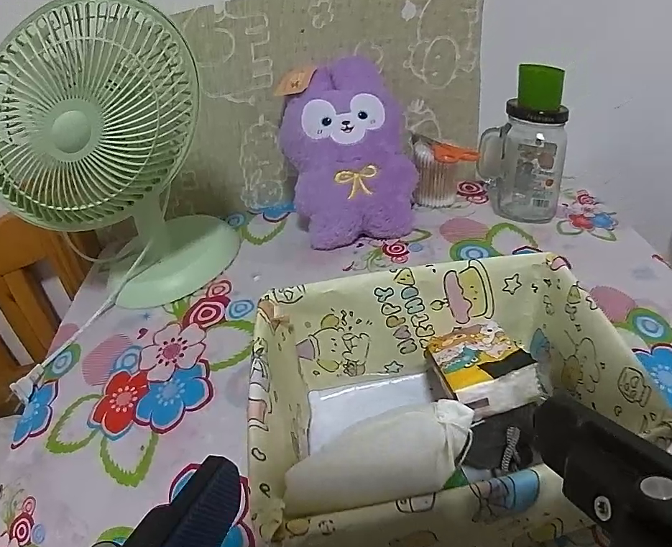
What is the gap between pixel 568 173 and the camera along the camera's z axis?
2.000 ft

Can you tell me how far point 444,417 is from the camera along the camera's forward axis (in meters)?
0.20

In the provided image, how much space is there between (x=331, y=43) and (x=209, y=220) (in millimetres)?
264

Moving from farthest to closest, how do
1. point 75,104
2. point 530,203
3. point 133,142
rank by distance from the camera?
point 530,203 > point 133,142 > point 75,104

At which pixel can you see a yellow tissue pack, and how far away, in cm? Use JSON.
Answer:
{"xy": [481, 369], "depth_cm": 22.8}

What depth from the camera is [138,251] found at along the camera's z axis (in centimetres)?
49.6

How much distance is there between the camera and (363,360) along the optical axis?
0.968ft

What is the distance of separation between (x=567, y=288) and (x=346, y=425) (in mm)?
171

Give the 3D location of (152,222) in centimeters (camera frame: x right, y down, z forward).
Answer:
(-20.7, -6.1, 46.6)

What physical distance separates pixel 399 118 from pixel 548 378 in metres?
0.34

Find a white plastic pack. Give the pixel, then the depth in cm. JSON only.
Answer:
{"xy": [369, 398], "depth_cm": 30.0}

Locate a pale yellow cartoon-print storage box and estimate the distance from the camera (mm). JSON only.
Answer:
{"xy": [412, 524], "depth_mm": 142}

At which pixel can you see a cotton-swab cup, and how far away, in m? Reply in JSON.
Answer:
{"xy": [438, 171], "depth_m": 0.515}

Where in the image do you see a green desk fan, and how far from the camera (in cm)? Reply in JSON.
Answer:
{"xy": [89, 121], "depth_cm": 30.0}

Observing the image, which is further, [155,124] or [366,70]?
[366,70]

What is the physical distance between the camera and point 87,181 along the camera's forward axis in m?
0.33

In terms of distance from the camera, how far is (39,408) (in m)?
0.35

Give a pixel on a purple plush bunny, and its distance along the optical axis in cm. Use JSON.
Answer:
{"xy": [351, 171], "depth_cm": 45.9}

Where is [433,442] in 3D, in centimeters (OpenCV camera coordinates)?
(4.1, 7.2, 17.7)

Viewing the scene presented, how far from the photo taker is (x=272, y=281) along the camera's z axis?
45.6 centimetres

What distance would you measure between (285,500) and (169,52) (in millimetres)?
331

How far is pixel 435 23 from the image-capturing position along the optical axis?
0.48 metres

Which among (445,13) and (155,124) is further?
(445,13)
